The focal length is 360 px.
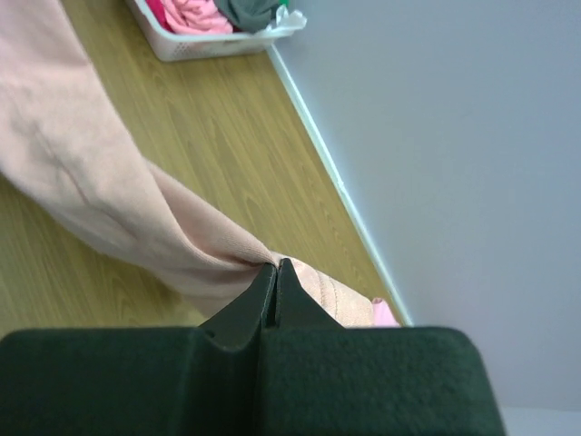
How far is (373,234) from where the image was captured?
84.4cm

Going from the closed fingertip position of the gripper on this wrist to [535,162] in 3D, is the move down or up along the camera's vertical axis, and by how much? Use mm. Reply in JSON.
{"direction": "up", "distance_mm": 110}

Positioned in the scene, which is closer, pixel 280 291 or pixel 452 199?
pixel 280 291

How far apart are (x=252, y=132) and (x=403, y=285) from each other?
48.6 centimetres

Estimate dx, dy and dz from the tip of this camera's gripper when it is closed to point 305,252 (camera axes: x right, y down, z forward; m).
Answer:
(0.032, 0.048, 0.587)

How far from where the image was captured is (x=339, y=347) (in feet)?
0.107

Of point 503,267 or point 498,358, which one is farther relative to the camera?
point 498,358

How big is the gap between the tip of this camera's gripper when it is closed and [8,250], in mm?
507

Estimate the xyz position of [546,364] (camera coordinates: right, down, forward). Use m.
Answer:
(0.446, 0.254, 0.619)

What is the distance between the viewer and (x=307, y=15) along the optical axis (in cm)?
81.9

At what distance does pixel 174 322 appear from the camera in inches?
21.98

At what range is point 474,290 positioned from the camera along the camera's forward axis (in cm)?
68.6

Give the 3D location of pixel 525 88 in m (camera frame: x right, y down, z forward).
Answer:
(0.351, -0.199, 0.533)

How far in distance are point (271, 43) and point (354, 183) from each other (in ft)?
1.293

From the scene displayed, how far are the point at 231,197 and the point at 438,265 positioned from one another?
44.4cm

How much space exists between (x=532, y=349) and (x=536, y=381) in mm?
66

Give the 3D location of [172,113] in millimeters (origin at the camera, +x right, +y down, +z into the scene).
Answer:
(-235, -209, 695)

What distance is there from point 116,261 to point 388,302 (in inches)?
22.40

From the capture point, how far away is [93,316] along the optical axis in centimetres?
50.4

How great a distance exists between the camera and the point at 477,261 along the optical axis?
0.666 metres

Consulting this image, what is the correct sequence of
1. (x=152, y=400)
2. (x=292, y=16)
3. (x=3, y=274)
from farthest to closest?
(x=292, y=16) > (x=3, y=274) > (x=152, y=400)

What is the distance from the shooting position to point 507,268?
2.052ft

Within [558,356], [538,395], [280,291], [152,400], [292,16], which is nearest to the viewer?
[152,400]

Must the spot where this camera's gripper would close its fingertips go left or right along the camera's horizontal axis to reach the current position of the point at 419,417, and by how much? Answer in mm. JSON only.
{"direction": "right", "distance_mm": 16}

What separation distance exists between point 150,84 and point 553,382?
0.924 meters

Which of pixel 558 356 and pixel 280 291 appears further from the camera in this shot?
pixel 558 356

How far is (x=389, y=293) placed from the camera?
2.688 ft
